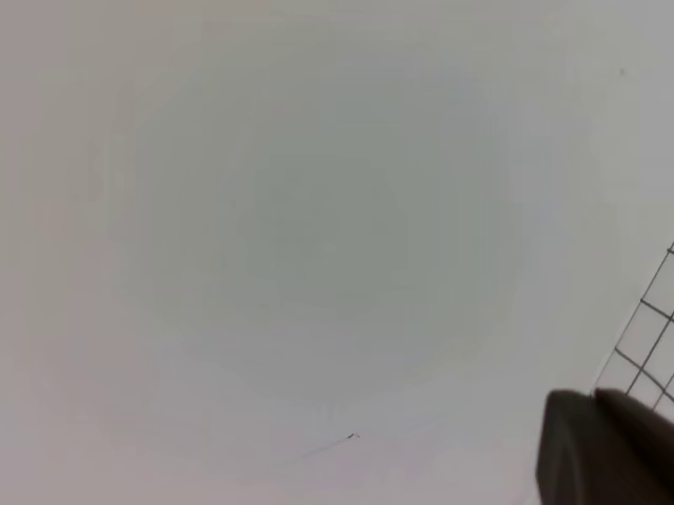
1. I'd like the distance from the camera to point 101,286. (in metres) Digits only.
0.387
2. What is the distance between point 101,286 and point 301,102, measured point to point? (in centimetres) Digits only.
16.2
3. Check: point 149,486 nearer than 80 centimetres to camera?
yep
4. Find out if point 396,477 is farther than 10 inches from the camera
yep
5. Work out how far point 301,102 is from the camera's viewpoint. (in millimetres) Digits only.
374
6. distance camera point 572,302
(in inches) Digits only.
19.6
